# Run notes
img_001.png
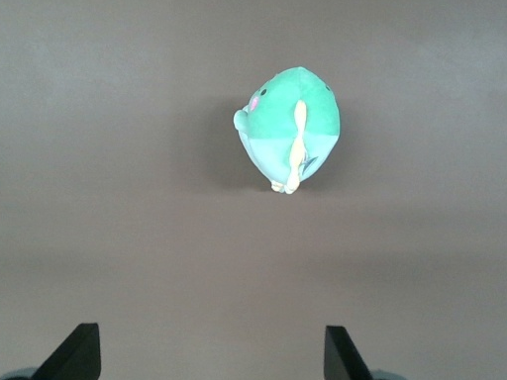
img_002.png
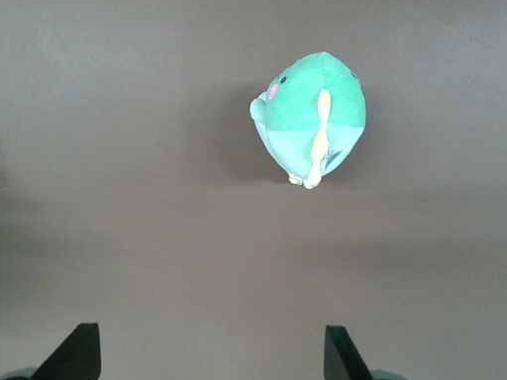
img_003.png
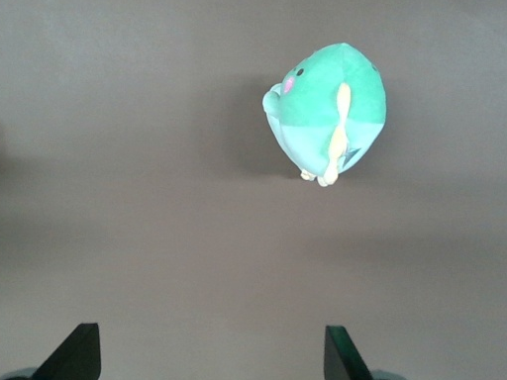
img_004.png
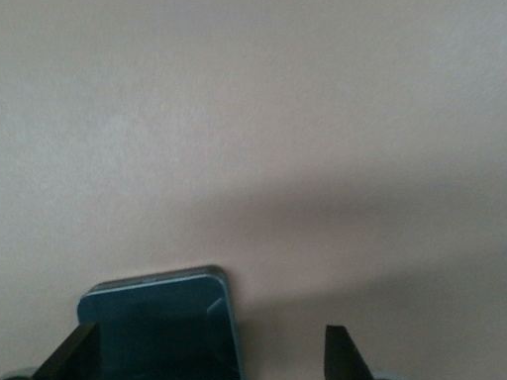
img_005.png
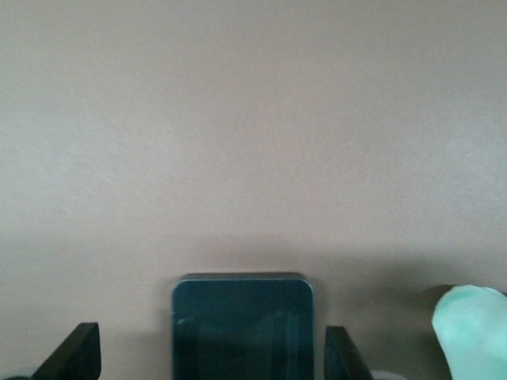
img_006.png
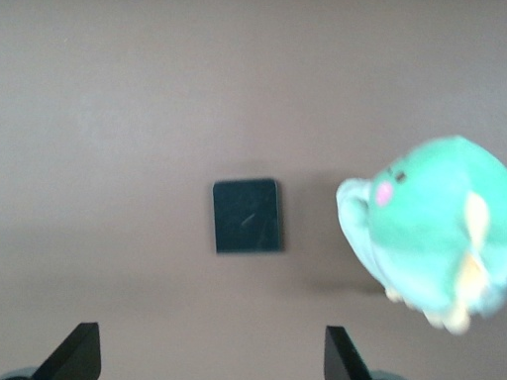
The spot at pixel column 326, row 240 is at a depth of 43.0 centimeters.
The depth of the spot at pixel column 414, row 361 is 43.0 centimeters.
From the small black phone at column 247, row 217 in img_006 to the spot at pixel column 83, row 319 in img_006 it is 24.2 centimeters.
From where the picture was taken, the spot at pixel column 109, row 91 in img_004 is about 18.6 centimeters away.
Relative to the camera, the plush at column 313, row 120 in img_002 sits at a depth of 36.6 centimeters.
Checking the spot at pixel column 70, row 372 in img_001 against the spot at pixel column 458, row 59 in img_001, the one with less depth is the spot at pixel column 70, row 372 in img_001.
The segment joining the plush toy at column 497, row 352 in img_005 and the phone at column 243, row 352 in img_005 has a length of 11.4 centimeters.
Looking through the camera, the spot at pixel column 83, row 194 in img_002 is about 56.8 centimeters away.
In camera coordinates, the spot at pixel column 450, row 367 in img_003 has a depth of 61.6 centimeters.
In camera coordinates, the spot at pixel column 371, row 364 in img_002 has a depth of 62.8 centimeters.
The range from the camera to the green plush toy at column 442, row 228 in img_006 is 24.8 centimeters.
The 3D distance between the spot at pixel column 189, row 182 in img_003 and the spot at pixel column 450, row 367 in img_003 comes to 50.8 centimeters.
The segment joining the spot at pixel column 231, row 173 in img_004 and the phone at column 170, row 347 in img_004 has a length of 8.9 centimeters.
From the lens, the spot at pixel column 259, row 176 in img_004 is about 19.0 centimeters away.
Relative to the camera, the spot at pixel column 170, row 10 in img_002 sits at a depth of 51.0 centimeters.
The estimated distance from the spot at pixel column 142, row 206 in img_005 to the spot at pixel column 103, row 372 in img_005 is 9.0 centimeters.
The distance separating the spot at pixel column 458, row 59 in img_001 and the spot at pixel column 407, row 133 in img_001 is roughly 12.5 centimeters.
